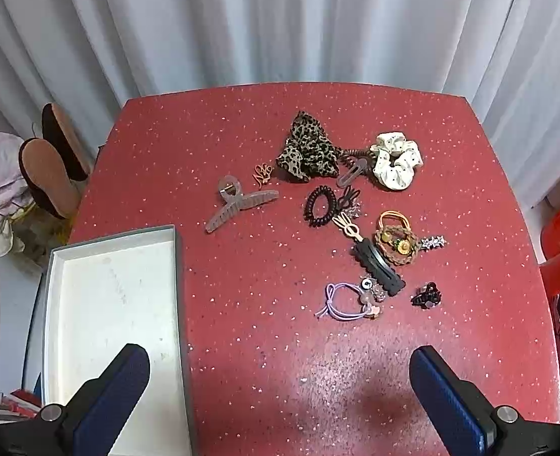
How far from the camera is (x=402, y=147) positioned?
442mm

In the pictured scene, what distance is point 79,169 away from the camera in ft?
2.292

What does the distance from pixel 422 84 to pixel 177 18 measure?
22.23 inches

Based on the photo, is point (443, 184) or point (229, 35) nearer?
point (443, 184)

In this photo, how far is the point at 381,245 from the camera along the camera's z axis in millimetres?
389

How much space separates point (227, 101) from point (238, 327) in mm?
423

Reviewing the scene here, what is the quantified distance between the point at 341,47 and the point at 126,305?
24.67 inches

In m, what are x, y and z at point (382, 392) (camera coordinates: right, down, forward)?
(0.119, 0.184, 0.305)

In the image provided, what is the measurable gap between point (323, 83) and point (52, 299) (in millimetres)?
617

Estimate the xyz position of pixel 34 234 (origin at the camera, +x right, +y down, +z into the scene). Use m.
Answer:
(-0.940, -0.002, 0.924)

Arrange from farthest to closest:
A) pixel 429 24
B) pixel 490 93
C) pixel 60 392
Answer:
pixel 490 93
pixel 429 24
pixel 60 392

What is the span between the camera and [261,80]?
0.687 metres

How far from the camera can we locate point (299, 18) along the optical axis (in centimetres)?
50.7

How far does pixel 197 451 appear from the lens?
264mm

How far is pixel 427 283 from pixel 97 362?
0.441 metres

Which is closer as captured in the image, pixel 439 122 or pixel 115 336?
pixel 115 336

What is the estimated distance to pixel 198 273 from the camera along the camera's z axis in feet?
1.273

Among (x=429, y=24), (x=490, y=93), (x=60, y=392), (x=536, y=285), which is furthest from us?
(x=490, y=93)

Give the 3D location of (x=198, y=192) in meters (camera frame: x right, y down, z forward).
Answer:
(-0.121, -0.053, 0.453)

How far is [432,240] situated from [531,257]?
0.199 meters

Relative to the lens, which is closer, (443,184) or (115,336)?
(115,336)

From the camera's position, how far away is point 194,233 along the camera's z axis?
0.418m

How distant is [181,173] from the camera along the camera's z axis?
1.557 ft
